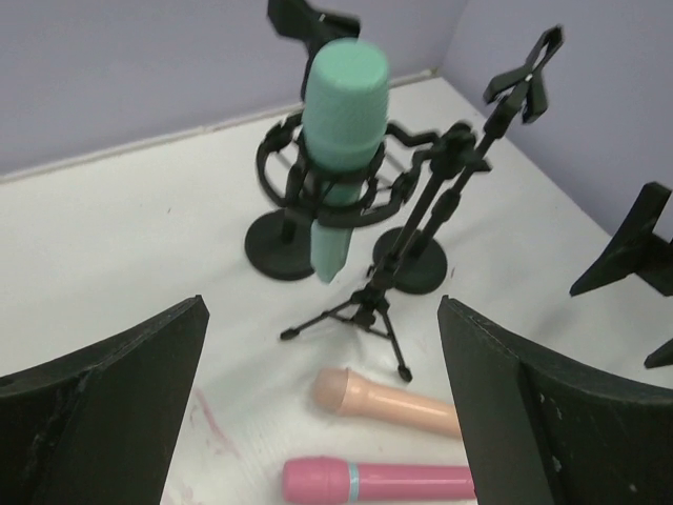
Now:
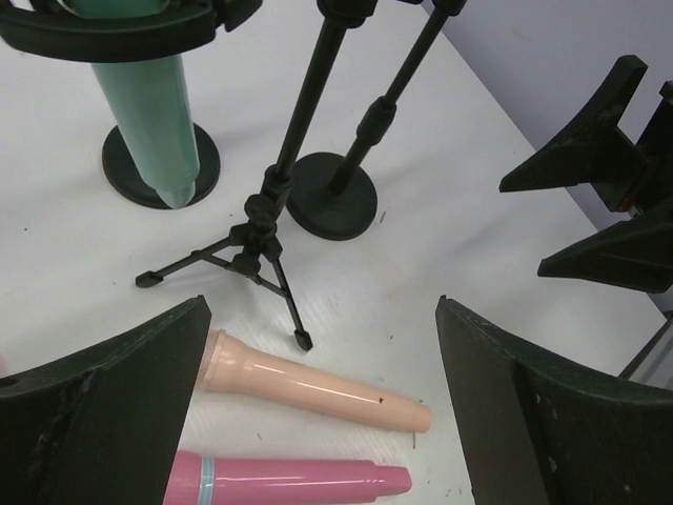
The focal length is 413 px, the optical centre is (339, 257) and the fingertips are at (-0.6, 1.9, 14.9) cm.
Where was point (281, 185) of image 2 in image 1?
[395, 263]
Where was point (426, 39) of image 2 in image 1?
[481, 154]
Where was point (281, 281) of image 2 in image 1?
[388, 329]
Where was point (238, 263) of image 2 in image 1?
[359, 318]
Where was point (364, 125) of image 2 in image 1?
[436, 209]
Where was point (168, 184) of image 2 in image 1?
[327, 269]
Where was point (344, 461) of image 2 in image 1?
[449, 466]
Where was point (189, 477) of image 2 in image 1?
[341, 477]
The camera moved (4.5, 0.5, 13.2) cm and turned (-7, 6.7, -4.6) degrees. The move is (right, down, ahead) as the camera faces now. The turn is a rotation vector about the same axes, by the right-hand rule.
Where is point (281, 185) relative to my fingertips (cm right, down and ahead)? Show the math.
Same point in image 1: (395, 263)
Lens distortion: small
Without the rotation = (395, 263) rotated by (7, -6.7, 4.6) degrees = (348, 215)
Disparity in x = 348 − 281 = 67 px
Pixels from centre = 348 − 339 = 9 px
Depth = (focal length × move right − pixels from centre × move ahead) / disparity = (413 × 4.5 − 9 × 13.2) / 67 = (1858.5 − 118.8) / 67 = 1739.7 / 67 = 26.0 cm
Right of the camera = (x − centre x) × depth / focal length = (281 − 339) × 26.0 / 413 = -3.7 cm
Down from the camera = (y − centre y) × depth / focal length = (185 − 257) × 26.0 / 413 = -4.5 cm
Offset = (right, down, depth) − fingertips = (-3.7, -4.5, 26.0) − (-0.6, 1.9, 14.9) = (-3.1, -6.4, 11.1) cm
Between the fingers? no
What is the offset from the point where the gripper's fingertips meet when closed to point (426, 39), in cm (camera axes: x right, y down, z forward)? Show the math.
Same point in image 1: (481, 154)
Lens distortion: small
Without the rotation = (481, 154) rotated by (7, -6.7, 4.6) degrees = (443, 113)
Disparity in y = 113 − 39 = 74 px
Pixels from centre = 113 − 257 = -144 px
Depth = (focal length × move down − pixels from centre × move ahead) / disparity = (413 × 0.5 − (-144) × 13.2) / 74 = (206.5 − (-1900.8)) / 74 = 2107.3 / 74 = 28.5 cm
Right of the camera ≈ 6.1 cm
Down from the camera ≈ -15.2 cm
Offset = (right, down, depth) − fingertips = (6.1, -15.2, 28.5) − (-0.6, 1.9, 14.9) = (6.7, -17.1, 13.6) cm
Between the fingers? no
